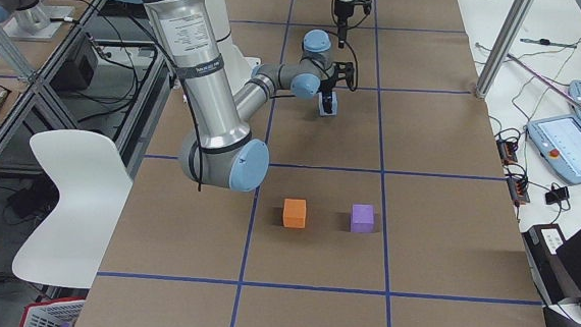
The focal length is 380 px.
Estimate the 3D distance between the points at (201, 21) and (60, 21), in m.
1.495
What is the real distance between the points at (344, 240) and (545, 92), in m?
1.161
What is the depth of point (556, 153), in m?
1.356
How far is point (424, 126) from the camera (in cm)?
134.7
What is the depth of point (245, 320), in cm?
96.2
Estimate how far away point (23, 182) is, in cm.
206.1
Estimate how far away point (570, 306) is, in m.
1.082
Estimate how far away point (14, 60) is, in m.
1.447
